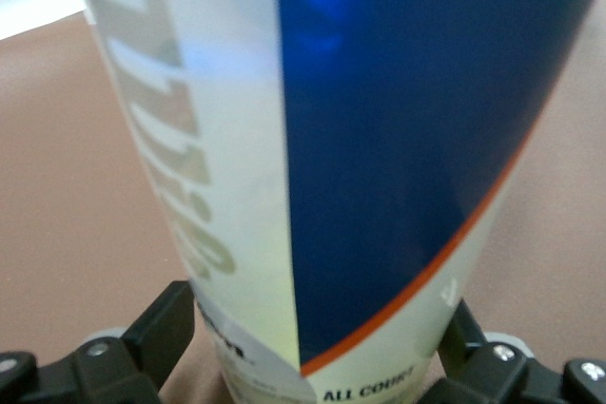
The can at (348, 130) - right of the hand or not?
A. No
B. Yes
B.
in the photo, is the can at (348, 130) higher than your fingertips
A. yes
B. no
A.
